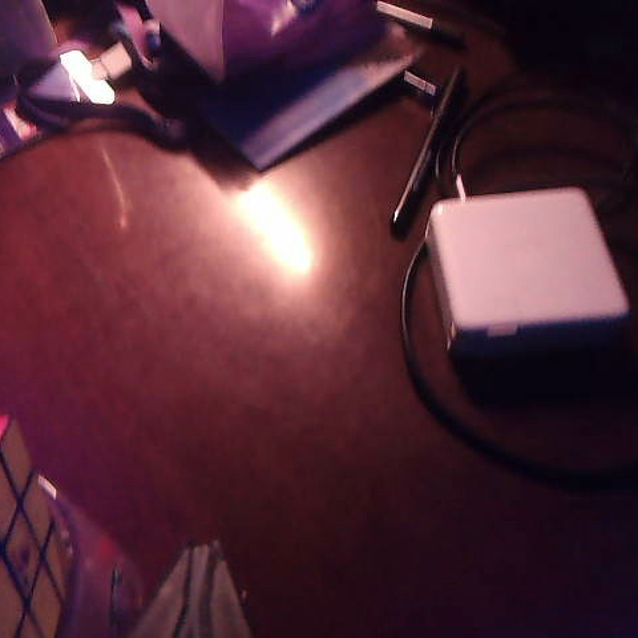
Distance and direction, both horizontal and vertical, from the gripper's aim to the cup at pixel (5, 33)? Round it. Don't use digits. Left: seventeen centimetres, up: three centimetres
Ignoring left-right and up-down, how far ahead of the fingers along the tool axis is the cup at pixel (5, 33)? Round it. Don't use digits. Forty centimetres
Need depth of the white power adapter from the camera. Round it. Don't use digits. Twenty-nine centimetres
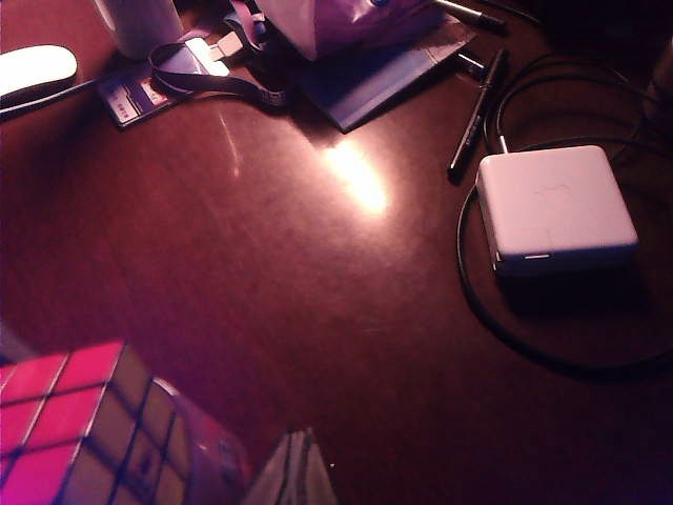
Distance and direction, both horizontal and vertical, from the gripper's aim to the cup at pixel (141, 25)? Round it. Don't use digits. Left: eighteen centimetres, up: three centimetres
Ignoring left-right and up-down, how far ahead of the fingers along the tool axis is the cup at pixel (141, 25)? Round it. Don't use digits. Forty centimetres
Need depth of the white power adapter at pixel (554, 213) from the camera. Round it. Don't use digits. Twenty-nine centimetres
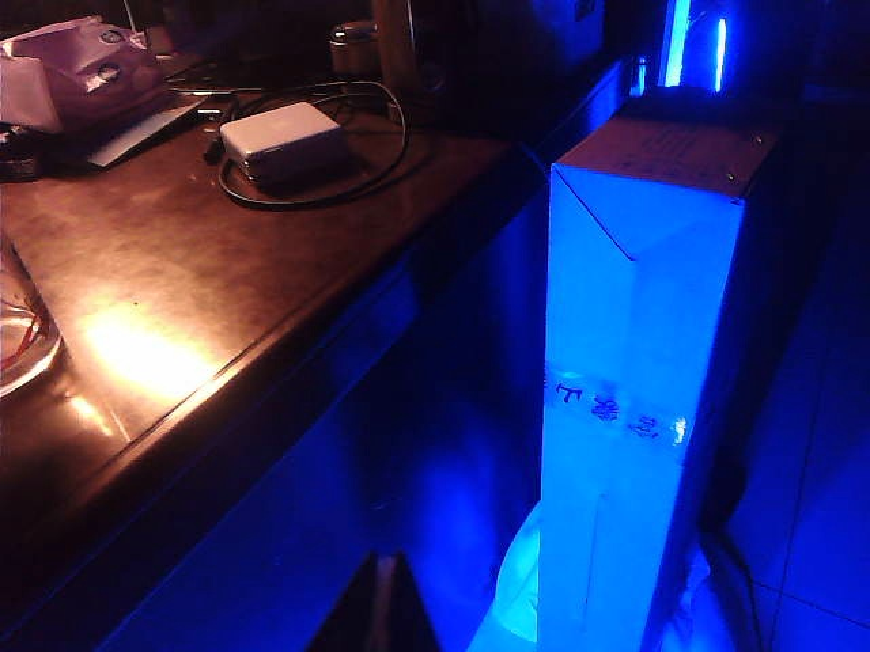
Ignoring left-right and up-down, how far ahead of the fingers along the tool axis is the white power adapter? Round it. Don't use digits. Forty centimetres
